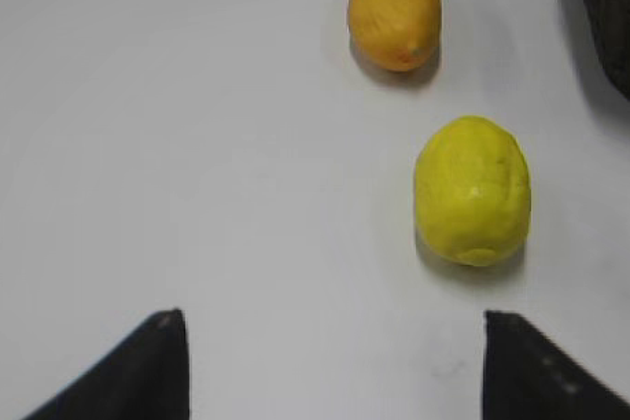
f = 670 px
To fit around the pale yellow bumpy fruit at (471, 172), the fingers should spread 5.4 cm.
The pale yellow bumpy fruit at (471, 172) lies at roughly 31.3 cm from the camera.
